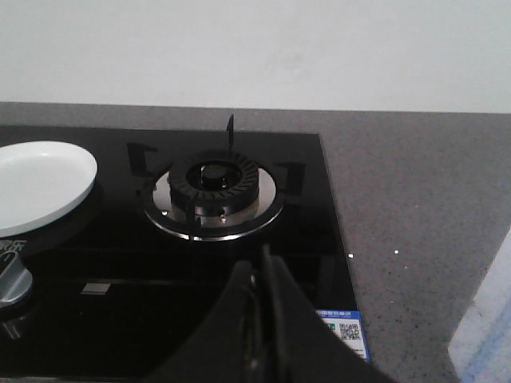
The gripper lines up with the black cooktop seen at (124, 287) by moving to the left.
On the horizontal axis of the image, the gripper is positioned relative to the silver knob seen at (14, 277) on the right.
